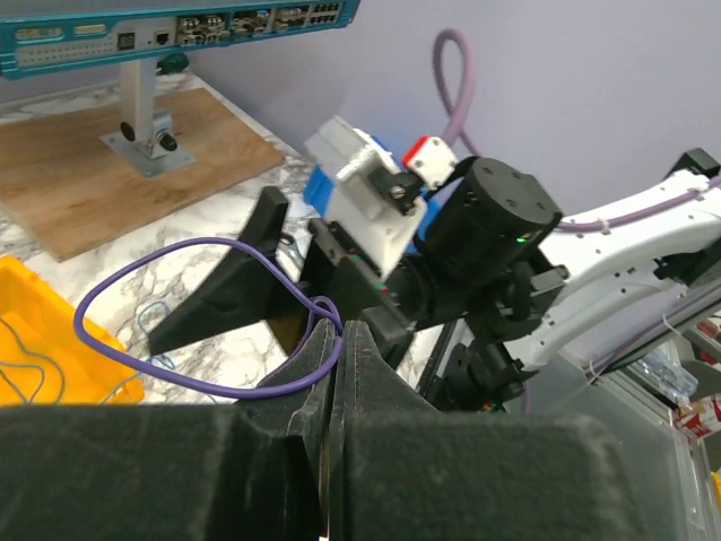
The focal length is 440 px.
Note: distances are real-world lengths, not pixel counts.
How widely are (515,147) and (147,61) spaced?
1.853ft

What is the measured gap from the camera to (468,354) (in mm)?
612

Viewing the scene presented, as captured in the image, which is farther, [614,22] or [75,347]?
[614,22]

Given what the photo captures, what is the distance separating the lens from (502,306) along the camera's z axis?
1.052ft

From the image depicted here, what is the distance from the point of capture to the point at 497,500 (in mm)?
29

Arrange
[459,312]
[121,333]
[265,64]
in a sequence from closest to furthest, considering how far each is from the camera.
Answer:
[459,312] < [121,333] < [265,64]

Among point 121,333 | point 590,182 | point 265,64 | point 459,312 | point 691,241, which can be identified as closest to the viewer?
point 459,312

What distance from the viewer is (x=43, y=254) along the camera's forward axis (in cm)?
51.5

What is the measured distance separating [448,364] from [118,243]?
50.7 cm

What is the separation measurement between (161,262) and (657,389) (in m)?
1.02

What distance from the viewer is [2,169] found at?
1.790 feet

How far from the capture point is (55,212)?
1.780 ft

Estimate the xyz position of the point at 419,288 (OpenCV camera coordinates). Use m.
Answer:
(0.038, 0.012, 0.282)

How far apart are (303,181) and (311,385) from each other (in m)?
0.78

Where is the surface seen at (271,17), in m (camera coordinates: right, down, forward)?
(-0.097, -0.277, 0.485)

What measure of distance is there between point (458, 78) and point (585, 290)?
1.400ft

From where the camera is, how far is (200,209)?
675 millimetres

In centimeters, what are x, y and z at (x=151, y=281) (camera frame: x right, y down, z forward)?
(-26.3, 1.4, 55.8)

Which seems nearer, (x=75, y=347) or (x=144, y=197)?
(x=75, y=347)

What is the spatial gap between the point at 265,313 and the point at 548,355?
0.39 m

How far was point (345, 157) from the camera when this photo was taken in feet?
0.68

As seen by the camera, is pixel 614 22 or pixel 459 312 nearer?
pixel 459 312

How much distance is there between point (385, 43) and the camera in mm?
749
